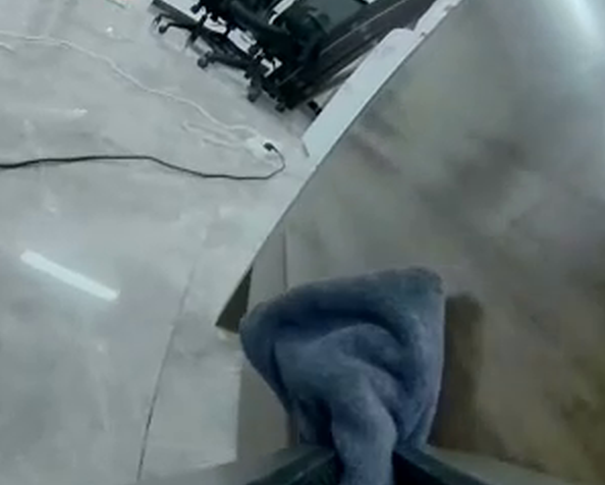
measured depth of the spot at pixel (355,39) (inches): 84.0
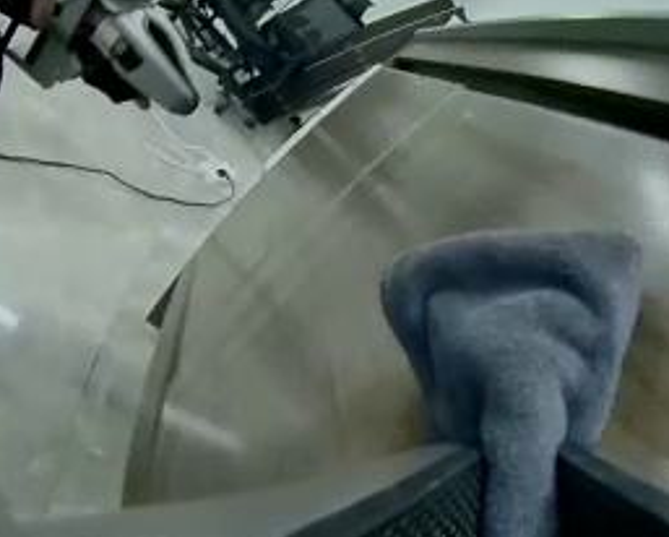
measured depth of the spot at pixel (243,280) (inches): 17.3
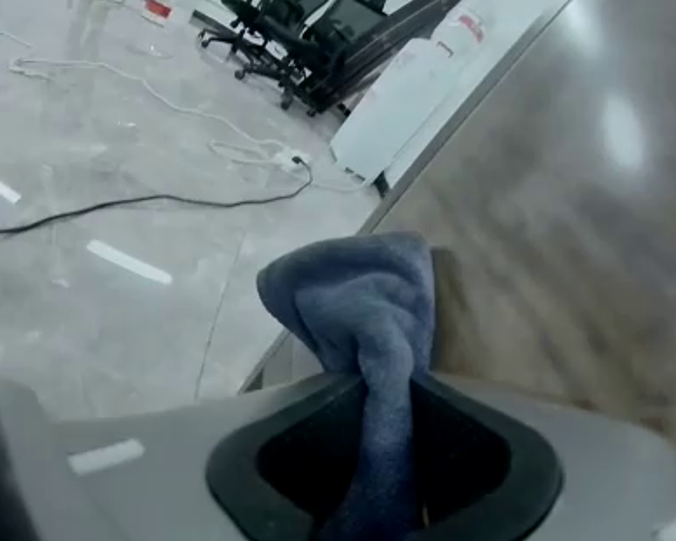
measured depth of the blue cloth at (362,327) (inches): 4.2
